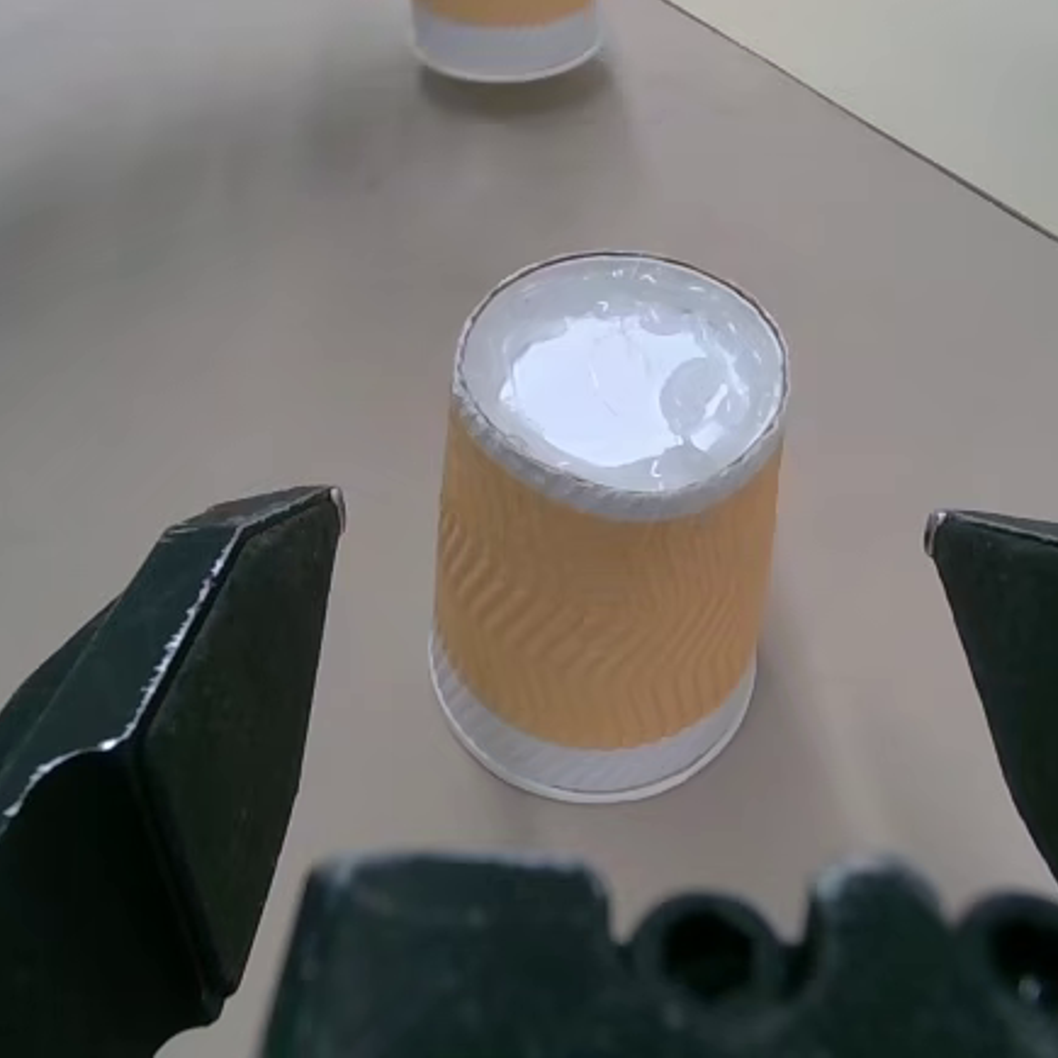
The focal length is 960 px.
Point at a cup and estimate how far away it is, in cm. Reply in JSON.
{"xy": [609, 509], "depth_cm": 14.3}
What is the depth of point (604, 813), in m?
0.194
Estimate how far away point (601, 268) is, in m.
0.173
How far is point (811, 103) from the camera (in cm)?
38.9
